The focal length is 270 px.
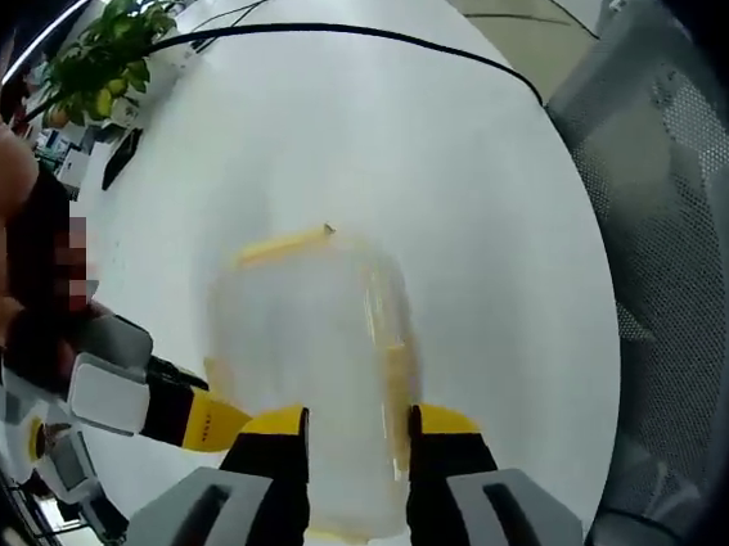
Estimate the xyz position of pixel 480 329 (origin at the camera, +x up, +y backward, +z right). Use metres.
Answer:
(-0.037, -0.168, 0.077)

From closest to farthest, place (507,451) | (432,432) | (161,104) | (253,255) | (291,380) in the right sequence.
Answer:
(432,432), (507,451), (291,380), (253,255), (161,104)

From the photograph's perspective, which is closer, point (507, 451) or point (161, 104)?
point (507, 451)

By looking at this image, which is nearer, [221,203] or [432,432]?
[432,432]

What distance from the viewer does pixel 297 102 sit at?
0.787 feet

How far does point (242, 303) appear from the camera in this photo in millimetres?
221

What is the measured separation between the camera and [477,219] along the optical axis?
7.00 inches

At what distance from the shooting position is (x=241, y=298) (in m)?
0.22

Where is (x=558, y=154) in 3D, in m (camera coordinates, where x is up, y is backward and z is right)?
(0.098, -0.164, 0.158)

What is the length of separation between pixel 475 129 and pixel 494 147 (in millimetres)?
22

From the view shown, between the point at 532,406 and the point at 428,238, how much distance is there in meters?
0.14

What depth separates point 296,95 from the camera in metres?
0.24

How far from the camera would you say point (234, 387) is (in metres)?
0.21

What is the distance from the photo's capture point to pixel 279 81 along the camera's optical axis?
0.839ft

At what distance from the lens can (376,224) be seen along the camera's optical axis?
198 mm

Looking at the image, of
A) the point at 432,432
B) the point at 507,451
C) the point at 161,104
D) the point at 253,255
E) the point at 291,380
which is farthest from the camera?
the point at 161,104

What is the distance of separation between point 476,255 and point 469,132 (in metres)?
0.10

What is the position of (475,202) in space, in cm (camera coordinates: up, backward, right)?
(5.1, -18.0, 7.9)

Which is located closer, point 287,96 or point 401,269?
point 401,269

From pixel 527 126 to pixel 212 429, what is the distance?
28.9 centimetres

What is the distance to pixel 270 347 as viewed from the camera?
0.21 metres

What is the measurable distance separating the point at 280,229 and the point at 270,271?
0.04 m

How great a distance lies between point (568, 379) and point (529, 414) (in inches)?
1.52
